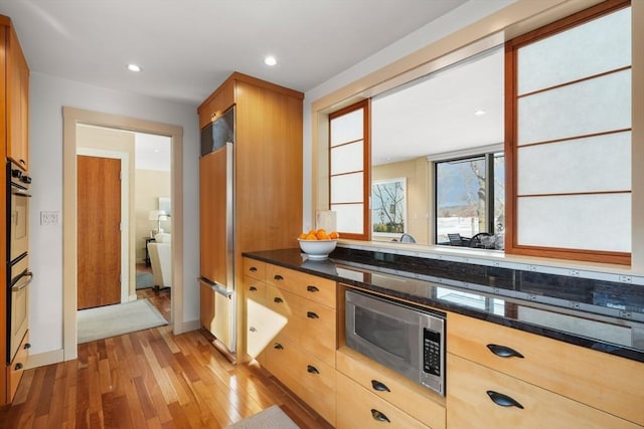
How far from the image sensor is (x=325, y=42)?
2062 mm

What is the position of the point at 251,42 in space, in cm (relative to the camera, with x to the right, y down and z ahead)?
(-49, -118, 204)

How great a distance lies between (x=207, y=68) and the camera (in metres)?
2.41

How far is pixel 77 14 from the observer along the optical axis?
5.73 feet

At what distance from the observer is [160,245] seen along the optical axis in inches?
184

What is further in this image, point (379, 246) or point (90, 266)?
point (90, 266)

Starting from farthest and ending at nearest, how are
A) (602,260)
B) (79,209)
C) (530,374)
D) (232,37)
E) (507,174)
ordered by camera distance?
(79,209), (232,37), (507,174), (602,260), (530,374)

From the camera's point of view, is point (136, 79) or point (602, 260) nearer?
point (602, 260)

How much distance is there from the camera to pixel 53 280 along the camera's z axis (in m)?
2.55

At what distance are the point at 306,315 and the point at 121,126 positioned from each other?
8.50 feet

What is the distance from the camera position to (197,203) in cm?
331

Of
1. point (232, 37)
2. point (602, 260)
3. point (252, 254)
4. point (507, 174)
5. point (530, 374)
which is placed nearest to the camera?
point (530, 374)

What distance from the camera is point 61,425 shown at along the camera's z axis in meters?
1.75

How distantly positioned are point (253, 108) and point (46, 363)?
2749mm

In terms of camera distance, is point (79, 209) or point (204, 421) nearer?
point (204, 421)

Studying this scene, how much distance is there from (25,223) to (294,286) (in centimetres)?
214

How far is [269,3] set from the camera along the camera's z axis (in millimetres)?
1663

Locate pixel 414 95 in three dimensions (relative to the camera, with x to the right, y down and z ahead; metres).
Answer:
(1.01, -1.30, 3.26)

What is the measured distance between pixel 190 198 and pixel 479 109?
3554mm

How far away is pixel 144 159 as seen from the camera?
22.9 feet

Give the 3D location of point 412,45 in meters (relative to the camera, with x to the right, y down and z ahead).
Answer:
(0.59, -1.10, 1.94)

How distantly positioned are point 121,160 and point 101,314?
2055 mm

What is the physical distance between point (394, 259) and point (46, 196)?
9.58 feet
